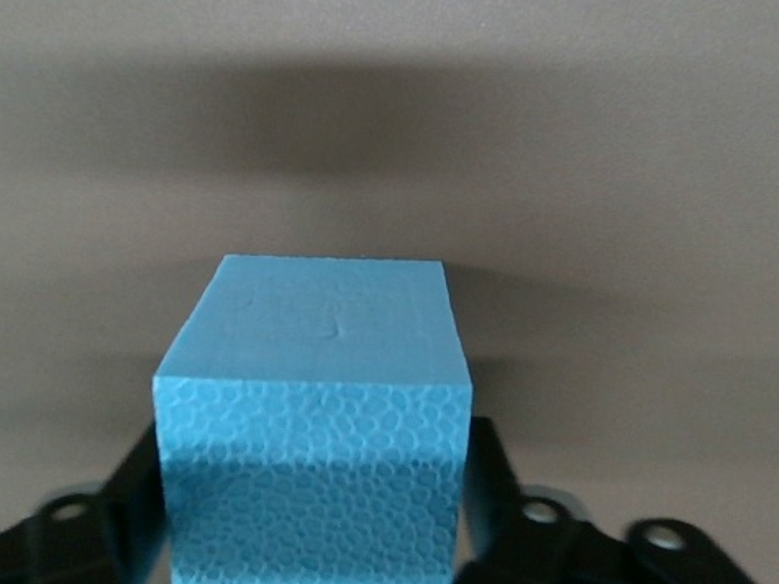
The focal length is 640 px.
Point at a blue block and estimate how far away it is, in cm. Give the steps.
Pixel: (314, 387)
Opposite edges: (156, 422), (468, 422)
Size in pixels = 468 - 156 = 312 px
Physical size ≈ 5.7 cm
Distance = focal length · physical size / size in pixels = 640 · 5.7 / 312 = 11.7 cm
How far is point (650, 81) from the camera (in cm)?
14.8
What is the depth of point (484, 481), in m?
0.126
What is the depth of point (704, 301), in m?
0.166
